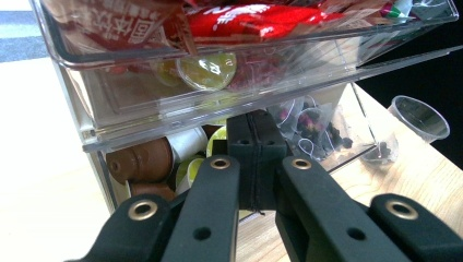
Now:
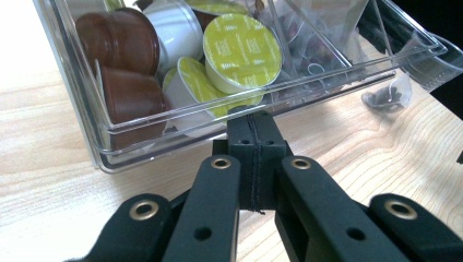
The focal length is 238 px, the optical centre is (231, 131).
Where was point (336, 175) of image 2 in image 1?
hidden
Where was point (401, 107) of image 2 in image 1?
[391, 162]
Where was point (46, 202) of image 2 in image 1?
out of view
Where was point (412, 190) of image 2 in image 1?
hidden
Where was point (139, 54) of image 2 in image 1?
[157, 162]
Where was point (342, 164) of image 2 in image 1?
hidden
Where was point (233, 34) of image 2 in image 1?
hidden
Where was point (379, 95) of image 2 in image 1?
[370, 150]
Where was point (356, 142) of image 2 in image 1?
hidden
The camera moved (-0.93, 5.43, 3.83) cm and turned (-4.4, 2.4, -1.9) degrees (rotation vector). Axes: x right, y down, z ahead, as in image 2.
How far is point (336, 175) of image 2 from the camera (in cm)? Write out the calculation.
Same point in image 1: hidden, so can't triangulate
Estimated depth ≈ 23.5 cm
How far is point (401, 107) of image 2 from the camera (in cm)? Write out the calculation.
Same point in image 1: (391, 162)
Lens distortion: small
Without the rotation = (391, 162) rotated by (4.4, -2.4, 1.9) degrees = (375, 148)
Parallax in y = 148 - 107 = 41 px
Pixels from centre = 148 - 131 = 17 px
Depth = (focal length · move down - pixels from centre · move ahead) / parallax = (238 · 5.43 - 17 · 3.83) / 41 = (1292.34 - 65.11) / 41 = 1227.23 / 41 = 29.9 cm
